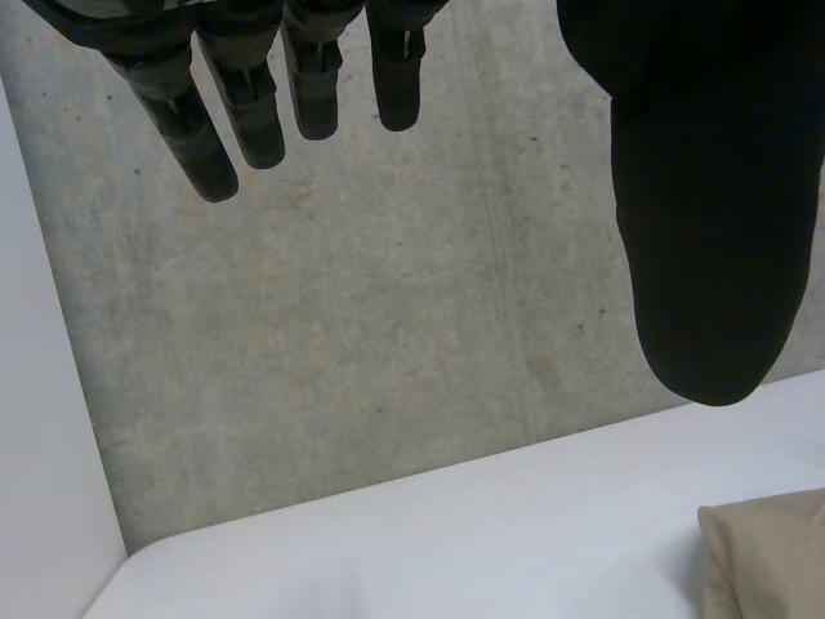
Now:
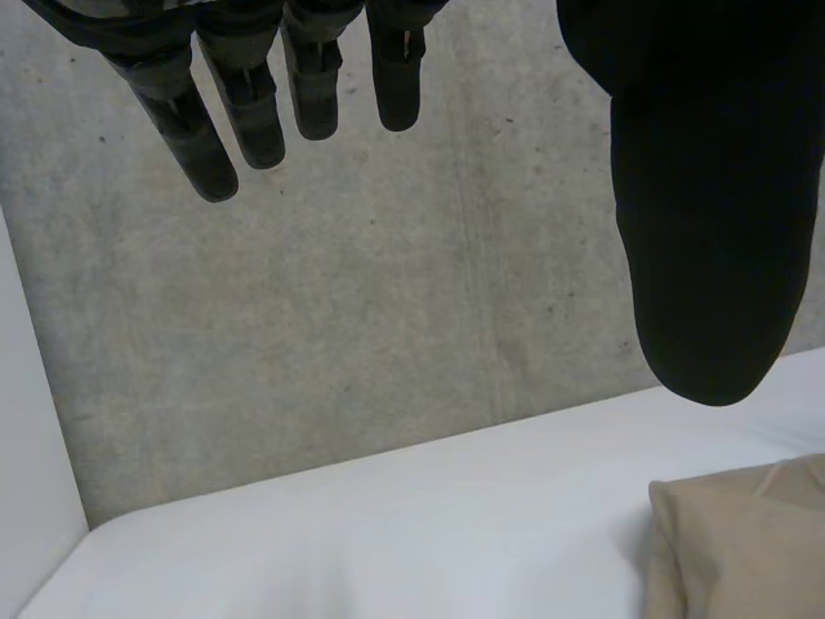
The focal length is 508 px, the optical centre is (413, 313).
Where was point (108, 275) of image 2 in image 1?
[144, 303]
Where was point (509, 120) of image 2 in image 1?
[534, 138]
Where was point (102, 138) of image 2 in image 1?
[137, 171]
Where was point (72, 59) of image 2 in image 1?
[109, 96]
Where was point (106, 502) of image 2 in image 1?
[143, 527]
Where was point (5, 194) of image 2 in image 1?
[47, 227]
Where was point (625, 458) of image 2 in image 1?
[665, 479]
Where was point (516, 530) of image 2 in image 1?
[557, 556]
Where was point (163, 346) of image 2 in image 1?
[197, 371]
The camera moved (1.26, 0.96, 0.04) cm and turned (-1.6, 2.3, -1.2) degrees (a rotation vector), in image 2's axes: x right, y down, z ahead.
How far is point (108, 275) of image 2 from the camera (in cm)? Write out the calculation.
Match in image 1: (144, 303)
Lens distortion: small
Without the rotation = (144, 303) rotated by (1.6, -2.3, 1.2) degrees = (117, 282)
Shift in x = 117 - 108 = 9 px, too small to triangulate
Depth by eye ≈ 62.7 cm
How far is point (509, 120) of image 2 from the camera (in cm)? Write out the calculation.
Match in image 1: (534, 138)
Lens distortion: small
Without the rotation = (534, 138) rotated by (1.6, -2.3, 1.2) degrees = (518, 126)
Shift in x = 518 - 509 = 9 px, too small to triangulate
Depth by eye ≈ 70.1 cm
